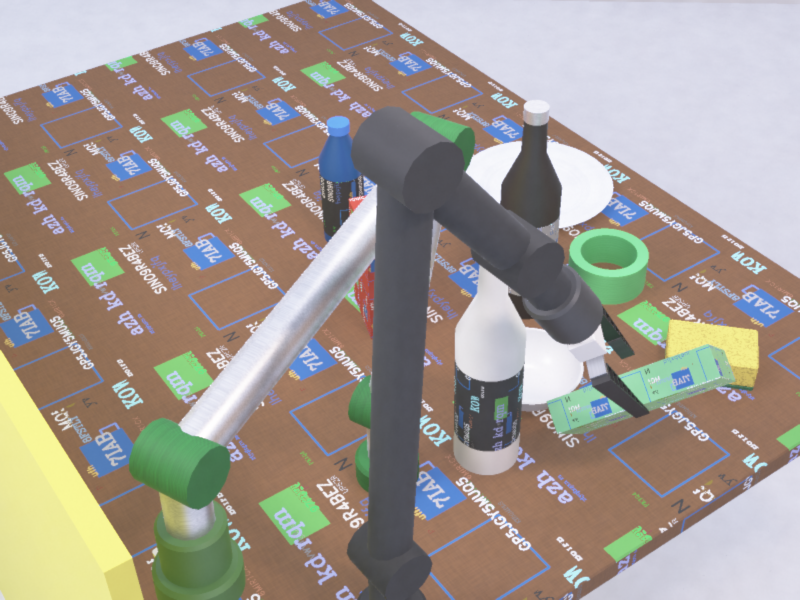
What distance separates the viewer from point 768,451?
1338 mm

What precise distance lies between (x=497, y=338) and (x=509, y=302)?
39 millimetres

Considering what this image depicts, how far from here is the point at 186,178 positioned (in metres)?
1.789

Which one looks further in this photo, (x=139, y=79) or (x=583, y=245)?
(x=139, y=79)

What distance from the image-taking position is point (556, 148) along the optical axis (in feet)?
5.933

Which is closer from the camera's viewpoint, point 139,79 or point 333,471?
point 333,471

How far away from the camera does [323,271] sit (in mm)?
1023

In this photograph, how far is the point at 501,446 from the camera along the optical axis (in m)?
1.292

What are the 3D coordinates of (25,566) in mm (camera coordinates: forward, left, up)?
(1345, 437, -311)

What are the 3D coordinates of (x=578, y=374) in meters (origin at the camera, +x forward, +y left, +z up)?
(1.393, -0.216, -0.090)

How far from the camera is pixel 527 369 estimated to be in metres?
1.444

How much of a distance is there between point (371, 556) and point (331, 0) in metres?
1.436

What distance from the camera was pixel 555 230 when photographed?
1446mm

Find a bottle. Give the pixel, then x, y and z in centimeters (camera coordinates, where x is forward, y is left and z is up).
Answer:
(488,380), at (122.1, -9.4, -8.5)

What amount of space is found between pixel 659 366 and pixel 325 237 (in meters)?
0.621

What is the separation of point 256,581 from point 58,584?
225 mm

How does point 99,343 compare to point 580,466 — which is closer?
point 580,466

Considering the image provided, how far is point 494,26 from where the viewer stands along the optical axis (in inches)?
153.75
